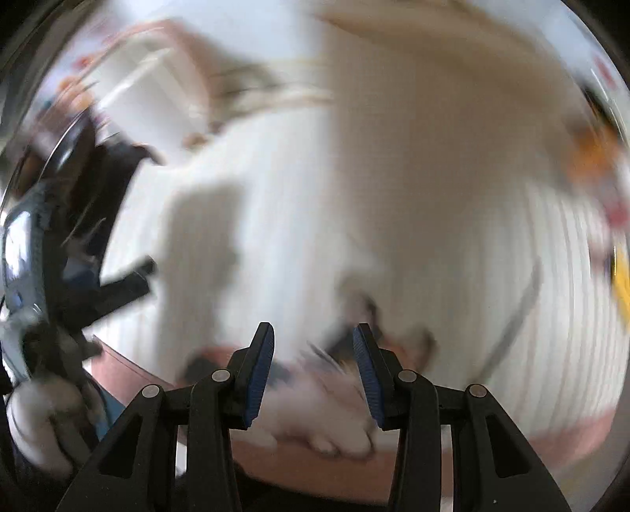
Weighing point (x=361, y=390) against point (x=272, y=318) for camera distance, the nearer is point (x=361, y=390).
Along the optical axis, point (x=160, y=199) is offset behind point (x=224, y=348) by 9.0 centimetres.
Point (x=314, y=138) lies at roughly 33.4 centimetres from the camera.
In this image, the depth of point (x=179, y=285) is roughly 31.5 centimetres.
